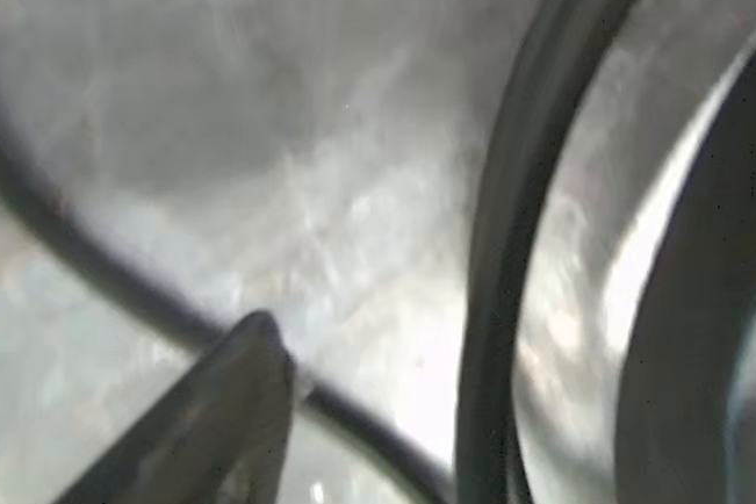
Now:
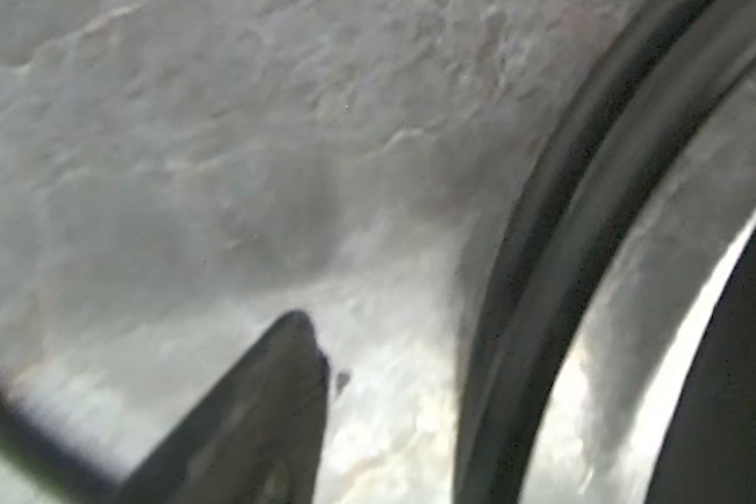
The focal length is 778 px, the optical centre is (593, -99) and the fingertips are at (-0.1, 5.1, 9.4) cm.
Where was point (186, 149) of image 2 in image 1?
out of view
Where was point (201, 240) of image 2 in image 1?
[237, 66]
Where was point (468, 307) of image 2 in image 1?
[480, 137]
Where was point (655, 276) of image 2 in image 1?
[648, 113]
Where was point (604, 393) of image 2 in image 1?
[601, 217]
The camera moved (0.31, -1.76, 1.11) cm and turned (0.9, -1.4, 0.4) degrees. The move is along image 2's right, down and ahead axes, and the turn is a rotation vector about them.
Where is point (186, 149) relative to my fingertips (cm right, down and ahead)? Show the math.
Match in image 1: out of view, so can't triangulate
Depth by eye ≈ 10.1 cm
Right of the camera ≈ -5.3 cm
Down from the camera ≈ 3.0 cm
Offset = (right, down, depth) − fingertips = (-5.3, 3.0, 10.1) − (-0.1, 5.1, 9.4) = (-5.2, -2.1, 0.7) cm
Between the fingers? no
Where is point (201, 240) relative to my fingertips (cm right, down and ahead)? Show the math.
Match in image 1: (237, 66)
Lens distortion: small
With the camera's turn undone = (237, 66) rotated by (-0.9, 1.4, -0.4) degrees = (260, 79)
Parallax in y = 79 − 240 = -161 px
Pixels from centre = 79 − (-99) = 178 px
Depth = (focal length × move down − pixels from centre × move ahead) ÷ parallax = (778 × (-1.76) − 178 × 1.11) ÷ (-161) = (-1369.28 − 197.58) ÷ (-161) = -1566.86 ÷ (-161) = 9.7 cm
Right of the camera ≈ -4.9 cm
Down from the camera ≈ 4.0 cm
Offset = (right, down, depth) − fingertips = (-4.9, 4.0, 9.7) − (-0.1, 5.1, 9.4) = (-4.8, -1.1, 0.3) cm
Between the fingers? maybe
